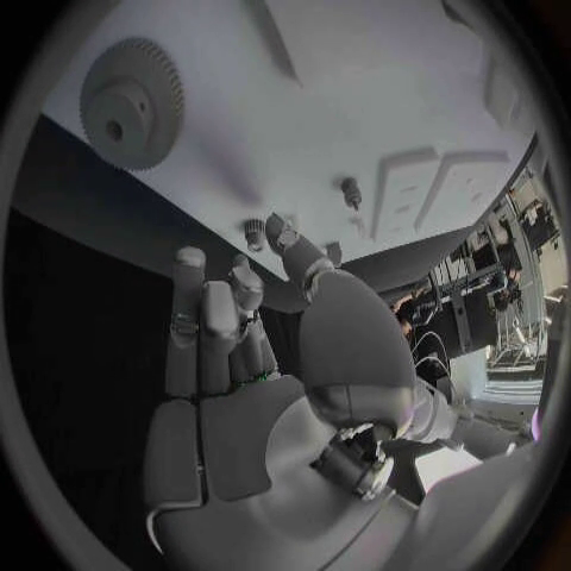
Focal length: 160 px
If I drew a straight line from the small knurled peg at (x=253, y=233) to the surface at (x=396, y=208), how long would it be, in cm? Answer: 14.6 centimetres
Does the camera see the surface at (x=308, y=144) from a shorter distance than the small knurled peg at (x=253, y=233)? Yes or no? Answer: Yes
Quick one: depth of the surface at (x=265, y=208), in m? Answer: 0.133 metres
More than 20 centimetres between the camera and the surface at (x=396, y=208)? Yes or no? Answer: No
